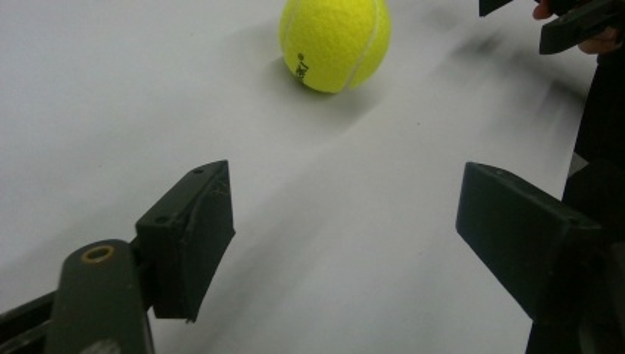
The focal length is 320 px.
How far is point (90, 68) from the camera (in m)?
0.169
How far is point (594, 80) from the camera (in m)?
0.335
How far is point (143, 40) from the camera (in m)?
0.190
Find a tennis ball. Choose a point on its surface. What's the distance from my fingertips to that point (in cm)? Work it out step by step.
Where the fingertips would meet: pixel (341, 195), depth ≈ 11.2 cm
Tennis ball: pixel (335, 31), depth ≈ 16.2 cm
Ahead = object depth − fingertip depth = 16.2 − 11.2 = 5.0 cm
Right of the fingertips ≈ 0.2 cm
Down from the fingertips ≈ -8.0 cm
Total distance = √(ahead² + right² + down²) = √(5.0² + 0.2² + (-8.0)²) = 9.4 cm
